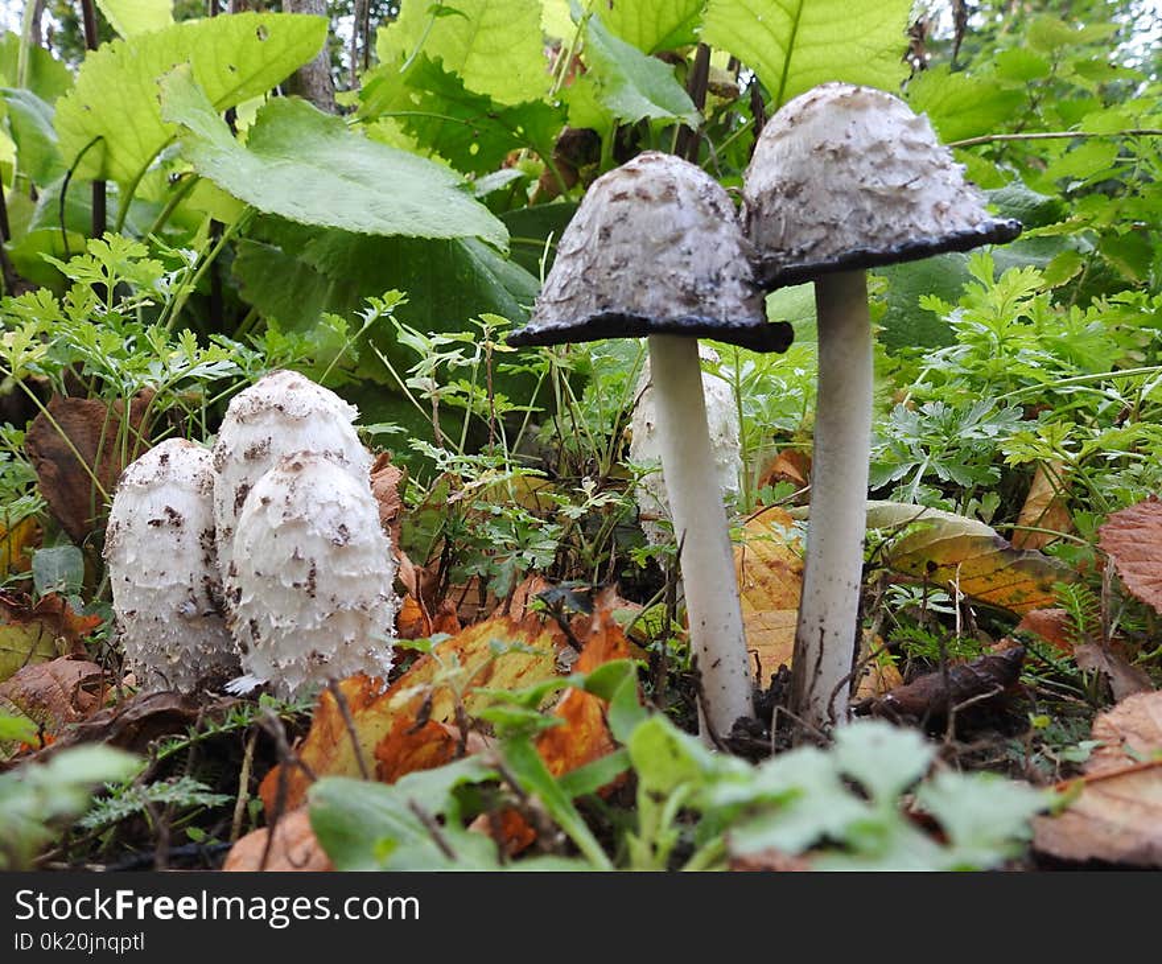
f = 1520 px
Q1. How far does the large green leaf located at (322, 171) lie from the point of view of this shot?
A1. about 23.5in

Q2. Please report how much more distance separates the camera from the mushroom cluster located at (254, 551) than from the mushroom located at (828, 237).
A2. about 2.2in

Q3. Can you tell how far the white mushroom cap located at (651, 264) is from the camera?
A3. about 13.8in

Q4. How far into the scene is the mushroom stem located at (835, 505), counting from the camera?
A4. about 15.3in

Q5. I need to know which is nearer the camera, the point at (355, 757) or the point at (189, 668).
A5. the point at (355, 757)

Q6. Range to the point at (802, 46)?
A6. about 22.5in

